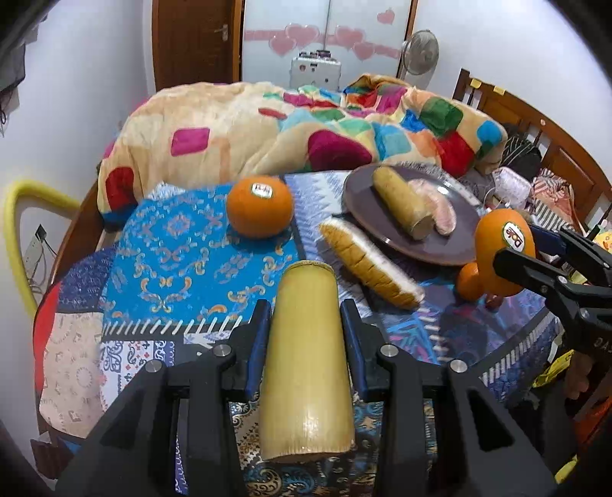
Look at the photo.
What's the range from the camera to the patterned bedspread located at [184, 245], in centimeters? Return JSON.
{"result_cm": 21.9}
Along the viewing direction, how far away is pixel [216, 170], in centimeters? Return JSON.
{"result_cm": 43.1}
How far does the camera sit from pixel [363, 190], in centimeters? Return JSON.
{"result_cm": 28.0}
